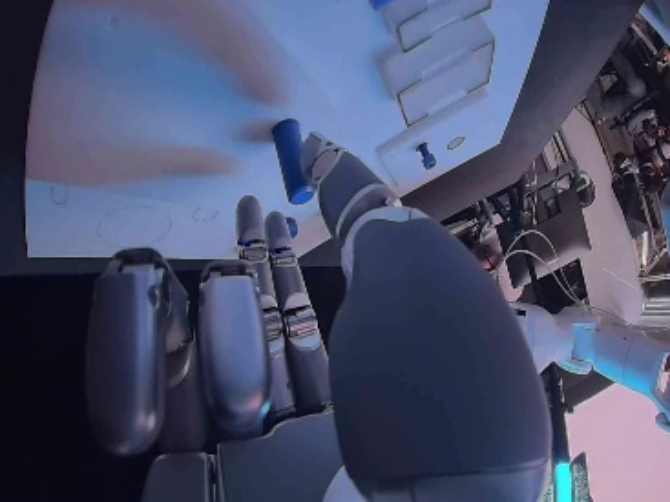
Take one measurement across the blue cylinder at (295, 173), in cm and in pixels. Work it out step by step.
Actual size ≈ 4.4 cm
Edges: (283, 121), (303, 203)
Apparent size = √((303 − 283)² + (203 − 121)²) = 84 px
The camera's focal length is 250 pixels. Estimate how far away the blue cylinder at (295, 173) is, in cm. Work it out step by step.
Distance from the camera = focal length × actual size / apparent size = 250 × 4.4 / 84 = 13.1 cm
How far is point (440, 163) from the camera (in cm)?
28.8
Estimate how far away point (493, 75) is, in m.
0.160
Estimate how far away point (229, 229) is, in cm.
23.7
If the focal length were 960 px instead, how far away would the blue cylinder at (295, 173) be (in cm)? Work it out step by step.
Distance from the camera = focal length × actual size / apparent size = 960 × 4.4 / 84 = 50.3 cm
